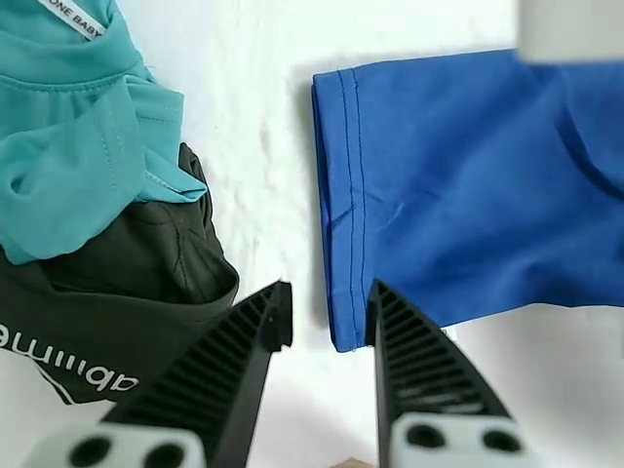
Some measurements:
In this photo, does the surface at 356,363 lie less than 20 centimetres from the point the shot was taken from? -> no
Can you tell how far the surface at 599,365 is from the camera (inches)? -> 10.5
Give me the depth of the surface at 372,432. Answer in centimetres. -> 28.3
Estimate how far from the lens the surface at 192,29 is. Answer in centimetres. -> 23.6
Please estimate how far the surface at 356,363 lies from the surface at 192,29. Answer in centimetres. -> 21.4
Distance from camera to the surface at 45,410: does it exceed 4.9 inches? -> yes
